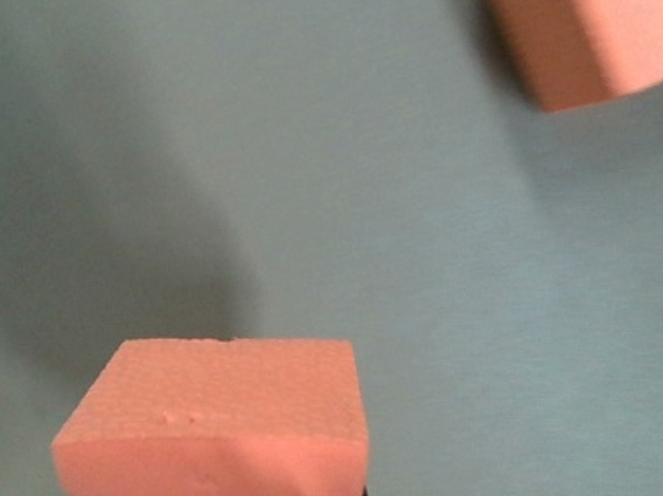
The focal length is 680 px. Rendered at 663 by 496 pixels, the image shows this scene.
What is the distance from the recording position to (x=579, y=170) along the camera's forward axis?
24.7cm

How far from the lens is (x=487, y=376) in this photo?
9.92 inches

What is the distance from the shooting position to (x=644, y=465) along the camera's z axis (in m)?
0.261

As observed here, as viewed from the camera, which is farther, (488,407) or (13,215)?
(488,407)

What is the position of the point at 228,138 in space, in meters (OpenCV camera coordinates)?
(-0.036, -0.038, 0.236)

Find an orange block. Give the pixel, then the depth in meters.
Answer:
(216,488), 0.124 meters

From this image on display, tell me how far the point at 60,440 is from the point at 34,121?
146 millimetres

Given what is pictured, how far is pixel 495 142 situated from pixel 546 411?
0.100 m

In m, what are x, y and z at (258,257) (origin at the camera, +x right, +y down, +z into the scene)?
(-0.027, 0.003, 0.241)

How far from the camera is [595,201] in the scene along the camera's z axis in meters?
0.249

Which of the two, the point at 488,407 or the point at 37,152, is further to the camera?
the point at 488,407

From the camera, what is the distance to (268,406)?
138 millimetres

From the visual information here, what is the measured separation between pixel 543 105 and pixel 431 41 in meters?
0.045

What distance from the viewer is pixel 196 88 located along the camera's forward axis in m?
0.233

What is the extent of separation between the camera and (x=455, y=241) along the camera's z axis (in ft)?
0.807

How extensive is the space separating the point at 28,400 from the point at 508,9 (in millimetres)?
218

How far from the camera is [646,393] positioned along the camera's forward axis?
0.258m
